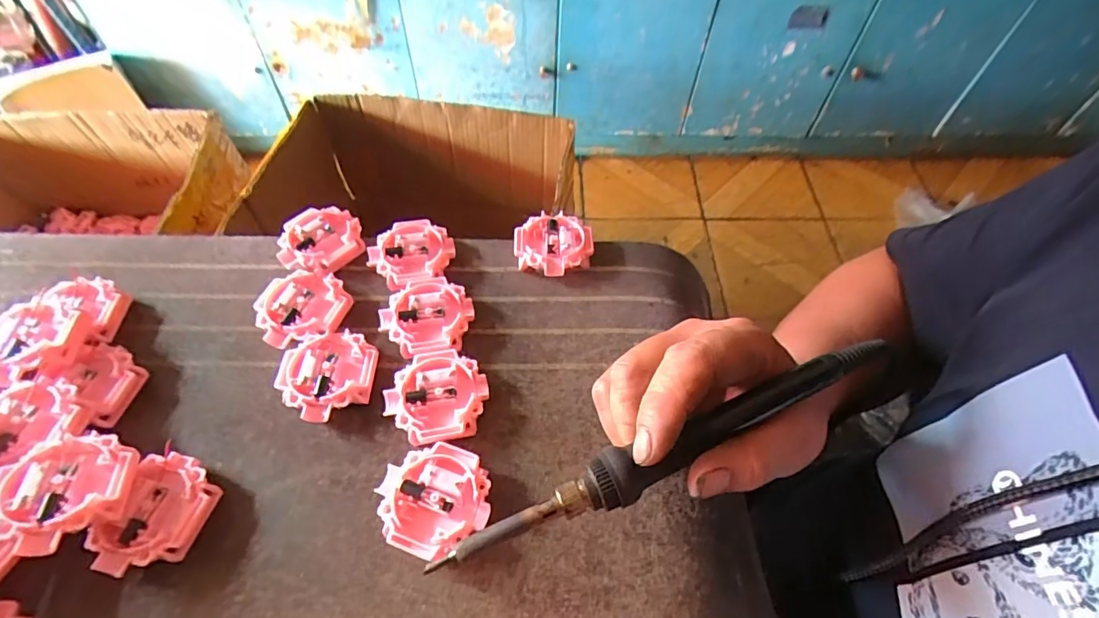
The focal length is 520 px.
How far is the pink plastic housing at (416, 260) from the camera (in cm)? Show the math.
Edges: (368, 266), (451, 237)
Physical size: about 5.9 cm
Apparent size = sqrt((451 - 368)^2 + (266 - 237)^2) = 88 px
Distance from the camera = focal length * physical size / apparent size = 520 * 5.9 / 88 = 34.9 cm
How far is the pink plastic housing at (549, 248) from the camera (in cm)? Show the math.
Edges: (513, 244), (594, 244)
Physical size: about 5.5 cm
Apparent size = 594 - 513 = 81 px
Distance from the camera = focal length * physical size / apparent size = 520 * 5.5 / 81 = 35.3 cm
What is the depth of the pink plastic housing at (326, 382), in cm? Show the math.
Edges: (275, 378), (374, 377)
Physical size: about 5.7 cm
Apparent size = sqrt((374 - 275)^2 + (378 - 377)^2) = 99 px
Distance from the camera = focal length * physical size / apparent size = 520 * 5.7 / 99 = 29.9 cm
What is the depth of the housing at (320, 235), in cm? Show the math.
Edges: (276, 242), (364, 242)
Physical size: about 6.0 cm
Apparent size = 364 - 276 = 88 px
Distance from the camera = focal length * physical size / apparent size = 520 * 6.0 / 88 = 35.5 cm
